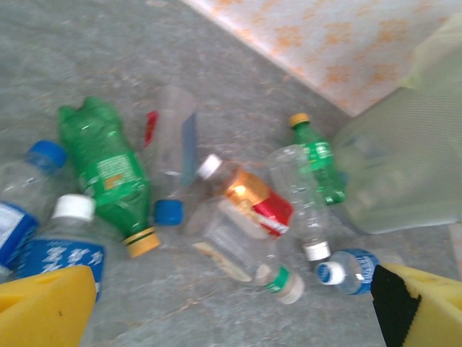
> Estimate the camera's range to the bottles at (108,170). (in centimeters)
Approximately 25.9 centimeters.
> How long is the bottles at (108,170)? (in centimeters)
Approximately 15.3 centimeters.
